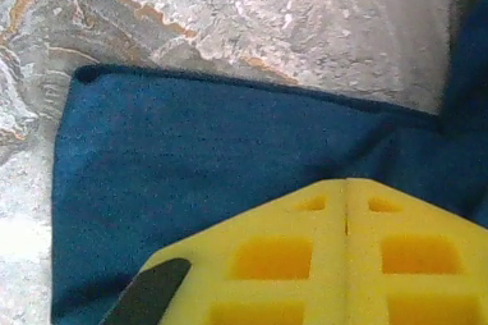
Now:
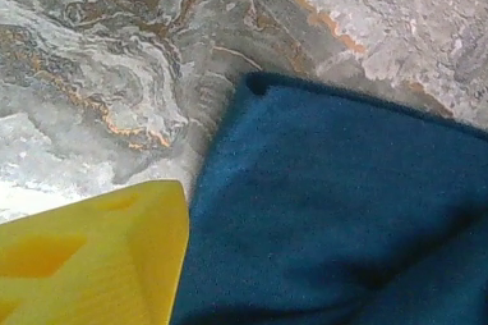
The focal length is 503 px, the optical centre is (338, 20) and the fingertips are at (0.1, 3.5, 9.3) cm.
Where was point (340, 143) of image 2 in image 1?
[185, 120]
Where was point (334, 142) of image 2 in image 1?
[178, 119]
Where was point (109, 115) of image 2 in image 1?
out of view
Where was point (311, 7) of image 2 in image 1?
[134, 2]
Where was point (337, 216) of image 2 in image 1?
[197, 184]
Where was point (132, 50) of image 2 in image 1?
out of view
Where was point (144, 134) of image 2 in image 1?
out of view
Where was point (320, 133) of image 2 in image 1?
[162, 112]
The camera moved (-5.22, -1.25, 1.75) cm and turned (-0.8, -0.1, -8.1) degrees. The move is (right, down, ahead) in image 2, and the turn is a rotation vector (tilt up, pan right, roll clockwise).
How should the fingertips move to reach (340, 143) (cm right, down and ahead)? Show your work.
In image 1: (185, 120)
Lens distortion: small
Corrected for the turn = (185, 120) rotated by (0.8, 0.1, 8.1) degrees = (174, 90)
Shift in x = 174 − 340 = -166 px
Pixels from centre = 174 − 338 = -164 px
Depth = (focal length × move right − pixels from centre × move ahead) / shift = (503 × (-5.22) − (-164) × 1.75) / (-166) = (-2625.66 − (-287)) / (-166) = -2338.66 / (-166) = 14.1 cm
Right of the camera = (x − centre x) × depth / focal length = (340 − 338) × 14.1 / 503 = 0.1 cm
Down from the camera = (y − centre y) × depth / focal length = (143 − 20) × 14.1 / 503 = 3.4 cm
From the fingertips = (right, down, depth) − fingertips = (0.1, 3.4, 14.1) − (0.1, 3.5, 9.3) = (0.0, -0.1, 4.8) cm
Between the fingers? no
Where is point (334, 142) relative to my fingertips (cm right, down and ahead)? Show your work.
In image 1: (178, 119)
Lens distortion: small
Corrected for the turn = (178, 119) rotated by (0.8, 0.1, 8.1) degrees = (168, 88)
Shift in x = 168 − 334 = -166 px
Pixels from centre = 168 − 338 = -170 px
Depth = (focal length × move right − pixels from centre × move ahead) / shift = (503 × (-5.22) − (-170) × 1.75) / (-166) = (-2625.66 − (-297.5)) / (-166) = -2328.16 / (-166) = 14.0 cm
Right of the camera = (x − centre x) × depth / focal length = (334 − 338) × 14.0 / 503 = -0.1 cm
Down from the camera = (y − centre y) × depth / focal length = (142 − 20) × 14.0 / 503 = 3.4 cm
From the fingertips = (right, down, depth) − fingertips = (-0.1, 3.4, 14.0) − (0.1, 3.5, 9.3) = (-0.2, -0.1, 4.7) cm
Between the fingers? no
